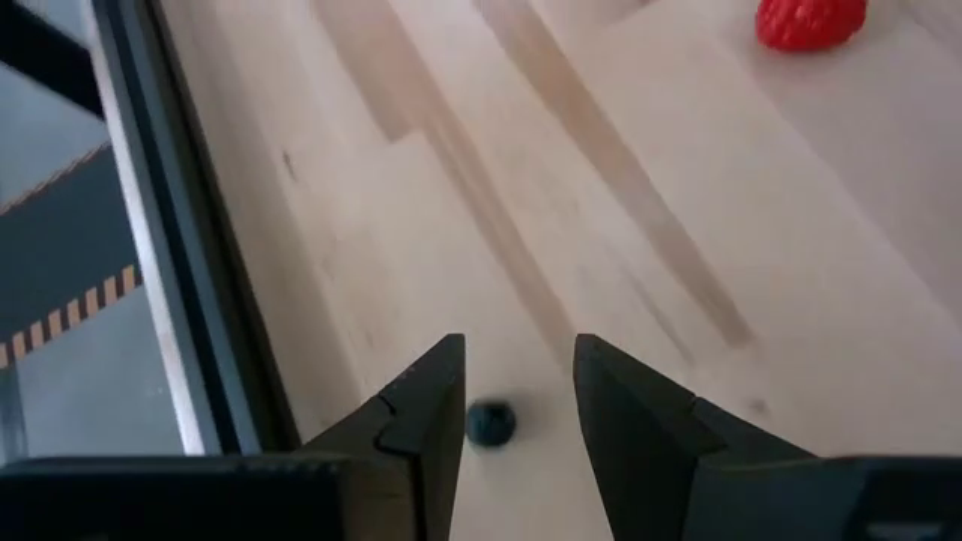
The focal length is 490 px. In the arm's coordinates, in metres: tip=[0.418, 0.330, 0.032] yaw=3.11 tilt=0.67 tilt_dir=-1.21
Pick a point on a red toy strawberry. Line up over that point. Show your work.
Red toy strawberry: at (810, 23)
Spot straight below the gripper: (556, 370)
Error right in the picture ≈ 0.079 m
Error up in the picture ≈ 0.097 m
Picture right, in the arm's axes = (cos(yaw), sin(yaw)) = (cos(3.11), sin(3.11)) = (-1.000, 0.032)
Picture up, in the arm's axes = (-sin(yaw), cos(yaw)) = (-0.032, -1.000)
Move = error right × picture right + error up × picture up = 0.079 × (-1.000, 0.032) + 0.097 × (-0.032, -1.000) = (-0.082, -0.094) m
Target = tip + move = (0.418, 0.330) + (-0.082, -0.094) = (0.336, 0.236) m
Distance to move = √((-0.082)² + (-0.094)²) = 0.125 m
Lined up already (within 0.02 m)? 0.125 ≥ 0.02, so no
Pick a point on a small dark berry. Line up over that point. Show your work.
Small dark berry: at (492, 424)
Spot straight below the gripper: (556, 370)
Error right in the picture ≈ -0.018 m
Error up in the picture ≈ -0.016 m
Picture right, in the arm's axes = (cos(yaw), sin(yaw)) = (cos(3.11), sin(3.11)) = (-1.000, 0.032)
Picture up, in the arm's axes = (-sin(yaw), cos(yaw)) = (-0.032, -1.000)
Move = error right × picture right + error up × picture up = -0.018 × (-1.000, 0.032) + (-0.016) × (-0.032, -1.000) = (0.019, 0.015) m
Target = tip + move = (0.418, 0.330) + (0.019, 0.015) = (0.437, 0.345) m
Distance to move = √(0.019² + 0.015²) = 0.024 m
Lined up already (within 0.02 m)? 0.024 ≥ 0.02, so no
